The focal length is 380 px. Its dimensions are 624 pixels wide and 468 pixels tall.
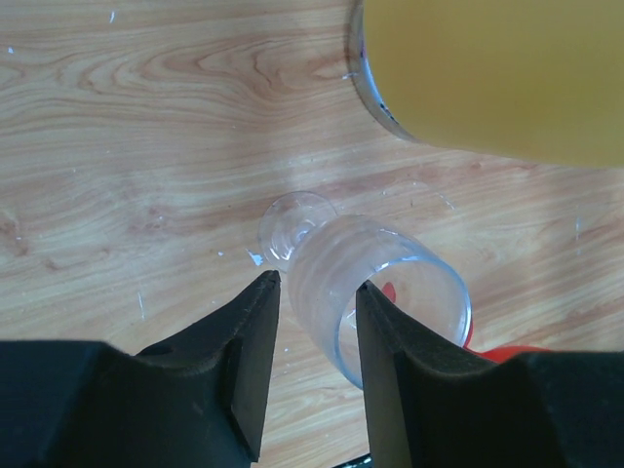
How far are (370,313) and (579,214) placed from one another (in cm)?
38.5

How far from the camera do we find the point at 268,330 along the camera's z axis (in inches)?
4.95

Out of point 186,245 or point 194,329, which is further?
point 186,245

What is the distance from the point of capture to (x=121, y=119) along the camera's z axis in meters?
0.258

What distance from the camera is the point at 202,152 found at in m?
0.277

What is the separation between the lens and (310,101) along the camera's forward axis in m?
0.291

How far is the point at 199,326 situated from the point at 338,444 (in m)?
0.331

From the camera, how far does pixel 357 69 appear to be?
0.960 ft

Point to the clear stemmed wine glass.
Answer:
[380, 283]

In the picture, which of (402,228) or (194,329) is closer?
(194,329)

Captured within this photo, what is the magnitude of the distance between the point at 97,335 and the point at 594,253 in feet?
1.593

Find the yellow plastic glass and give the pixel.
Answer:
[487,68]

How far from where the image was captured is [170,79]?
262mm

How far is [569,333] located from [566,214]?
14.0 cm

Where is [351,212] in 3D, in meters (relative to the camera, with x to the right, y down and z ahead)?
(0.028, -0.021, 0.321)

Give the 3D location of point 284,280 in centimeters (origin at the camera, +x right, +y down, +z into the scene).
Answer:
(-2.8, 3.5, 31.6)

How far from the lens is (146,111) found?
26.2 cm

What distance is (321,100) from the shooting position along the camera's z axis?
0.293 m

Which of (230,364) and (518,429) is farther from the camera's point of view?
(230,364)
